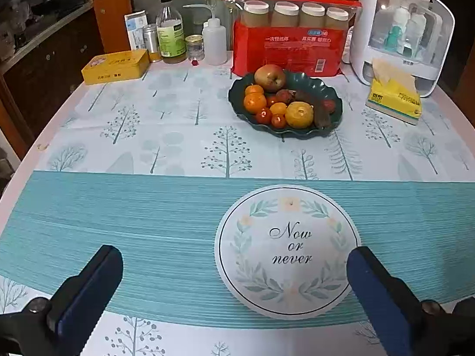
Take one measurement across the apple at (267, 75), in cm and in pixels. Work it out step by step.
Actual span ≈ 6.9 cm
Opposite edges: (258, 68), (283, 87)
Span in the image = √((283 − 258)² + (87 − 68)²) = 31 px
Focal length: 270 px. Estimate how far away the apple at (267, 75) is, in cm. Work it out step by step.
Depth = focal length × actual span ÷ span in the image = 270 × 6.9 ÷ 31 = 60.1 cm
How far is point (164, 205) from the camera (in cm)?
39.9
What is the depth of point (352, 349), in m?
0.249
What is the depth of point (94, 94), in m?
0.631
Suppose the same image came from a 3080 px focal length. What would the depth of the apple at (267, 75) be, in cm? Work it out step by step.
Depth = focal length × actual span ÷ span in the image = 3080 × 6.9 ÷ 31 = 685.5 cm
